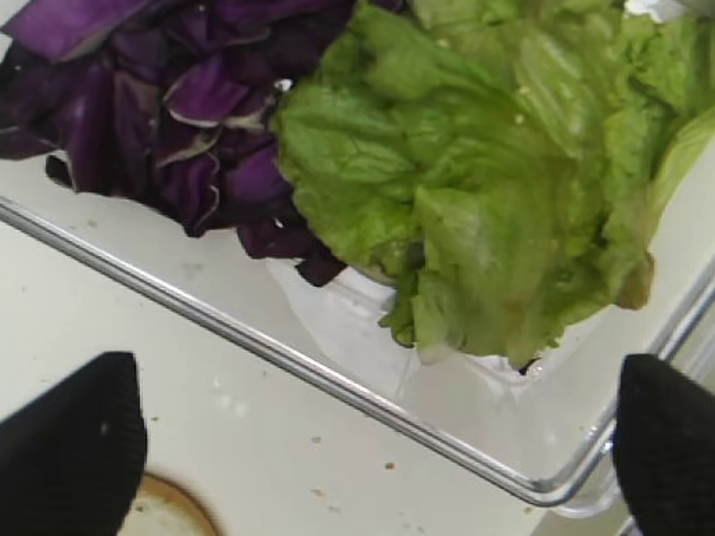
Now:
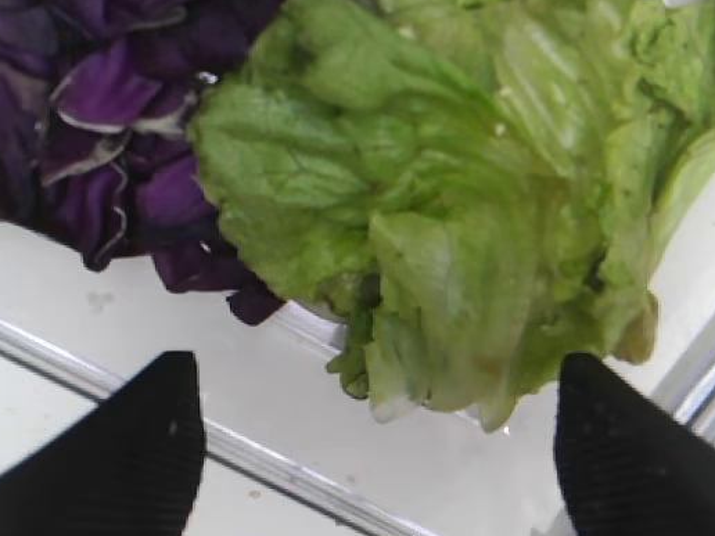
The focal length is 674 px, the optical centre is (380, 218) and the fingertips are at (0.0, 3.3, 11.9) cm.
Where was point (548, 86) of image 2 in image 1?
[557, 85]
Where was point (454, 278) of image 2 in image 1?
[484, 237]
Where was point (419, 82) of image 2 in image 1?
[453, 79]
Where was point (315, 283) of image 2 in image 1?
[370, 248]
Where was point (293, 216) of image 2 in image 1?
[353, 191]
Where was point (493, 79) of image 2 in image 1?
[513, 80]
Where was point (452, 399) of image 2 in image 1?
[484, 341]
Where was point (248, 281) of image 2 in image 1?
[315, 249]
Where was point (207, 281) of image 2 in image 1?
[281, 249]
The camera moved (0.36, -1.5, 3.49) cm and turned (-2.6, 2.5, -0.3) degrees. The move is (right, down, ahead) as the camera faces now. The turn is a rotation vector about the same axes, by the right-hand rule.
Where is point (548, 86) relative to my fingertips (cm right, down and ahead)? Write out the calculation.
In image 1: (557, 85)
Lens distortion: small
Corrected for the turn = (557, 85) rotated by (2.6, -2.5, 0.3) degrees = (528, 55)
Disparity in y = 55 − 86 = -31 px
Pixels from centre = 55 − 218 = -163 px
Depth = (focal length × move down − pixels from centre × move ahead) / disparity = (674 × (-1.5) − (-163) × 3.49) / (-31) = (-1011 − (-568.87)) / (-31) = -442.13 / (-31) = 14.3 cm
Right of the camera = (x − centre x) × depth / focal length = (548 − 380) × 14.3 / 674 = 3.6 cm
Down from the camera = (y − centre y) × depth / focal length = (86 − 218) × 14.3 / 674 = -2.8 cm
From the fingertips = (right, down, depth) − fingertips = (3.6, -2.8, 14.3) − (0.0, 3.3, 11.9) = (3.6, -6.1, 2.4) cm
Between the fingers? no
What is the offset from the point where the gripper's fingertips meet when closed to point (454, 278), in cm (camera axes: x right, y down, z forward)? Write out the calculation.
In image 1: (484, 237)
Lens distortion: small
Corrected for the turn = (484, 237) rotated by (2.6, -2.5, 0.3) degrees = (454, 207)
Disparity in y = 207 − 278 = -71 px
Pixels from centre = 207 − 218 = -11 px
Depth = (focal length × move down − pixels from centre × move ahead) / disparity = (674 × (-1.5) − (-11) × 3.49) / (-71) = (-1011 − (-38.39)) / (-71) = -972.61 / (-71) = 13.7 cm
Right of the camera = (x − centre x) × depth / focal length = (454 − 380) × 13.7 / 674 = 1.5 cm
Down from the camera = (y − centre y) × depth / focal length = (278 − 218) × 13.7 / 674 = 1.2 cm
From the fingertips = (right, down, depth) − fingertips = (1.5, 1.2, 13.7) − (0.0, 3.3, 11.9) = (1.5, -2.1, 1.8) cm
Between the fingers? no
